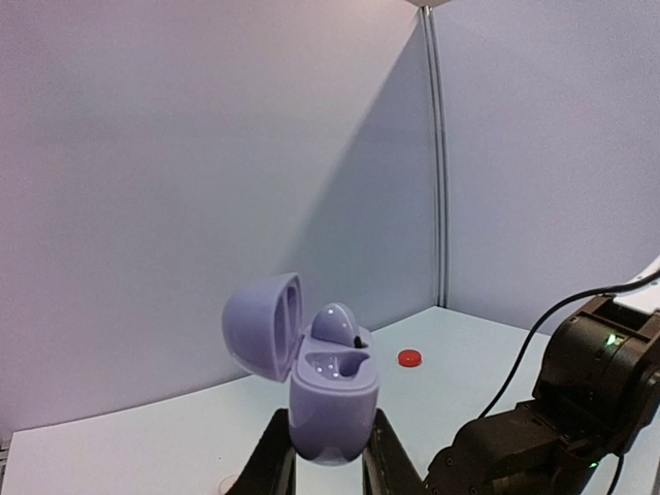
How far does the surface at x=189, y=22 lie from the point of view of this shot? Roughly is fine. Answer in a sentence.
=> The depth of the surface at x=189, y=22 is 528 mm.
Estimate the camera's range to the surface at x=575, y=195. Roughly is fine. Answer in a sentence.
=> In camera coordinates, the surface at x=575, y=195 has a depth of 689 mm.
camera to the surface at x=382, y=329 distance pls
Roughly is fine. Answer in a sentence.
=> The surface at x=382, y=329 appears at a camera distance of 882 mm.
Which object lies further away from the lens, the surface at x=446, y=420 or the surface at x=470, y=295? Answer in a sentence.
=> Of the surface at x=446, y=420 and the surface at x=470, y=295, the one farther from the camera is the surface at x=470, y=295.
